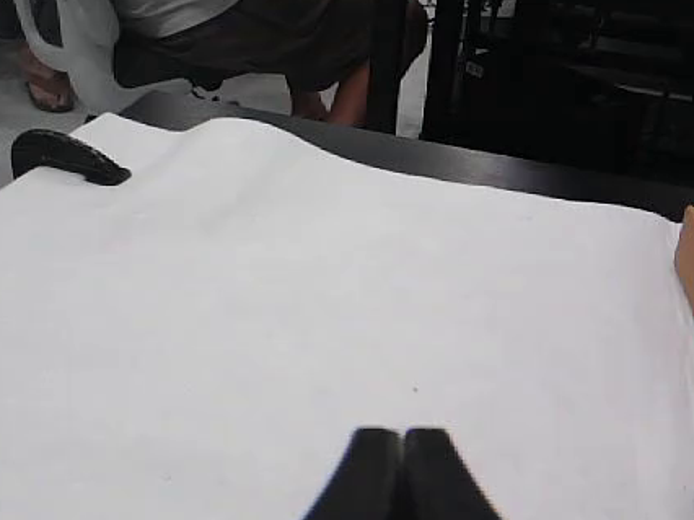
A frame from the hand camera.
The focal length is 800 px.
Camera distance of the point at column 569, row 349, in cm? -> 39.1
how far away is the point at column 424, row 409 from the camera in this shot
(Unit: cm) -> 35.0
Can you estimate how far the point at column 569, row 349 is from the point at column 522, row 426, in cm? -> 6.5
Find the depth of the point at column 610, row 207. (Unit: cm) -> 52.3
What depth does the camera see the point at column 522, row 426 at, in cm? -> 34.4
The point at column 510, row 126: how much farther than the point at column 686, row 478, in cm? -> 160.2
